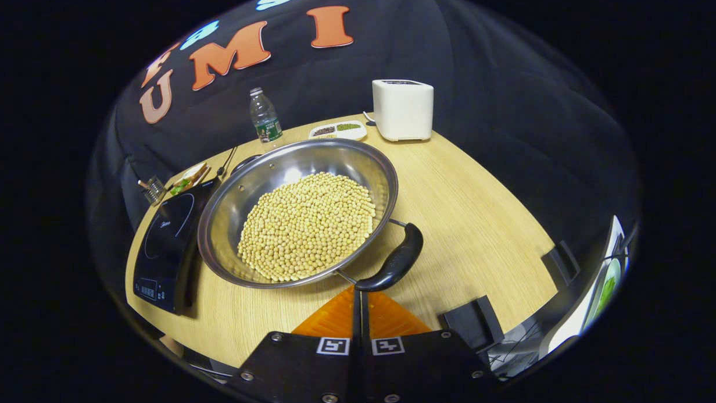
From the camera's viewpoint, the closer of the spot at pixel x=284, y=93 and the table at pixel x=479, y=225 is the table at pixel x=479, y=225.
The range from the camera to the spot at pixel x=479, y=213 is 21.5 centimeters.
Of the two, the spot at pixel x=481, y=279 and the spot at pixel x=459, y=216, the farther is the spot at pixel x=459, y=216.
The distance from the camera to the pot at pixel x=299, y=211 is 24.0 centimeters.
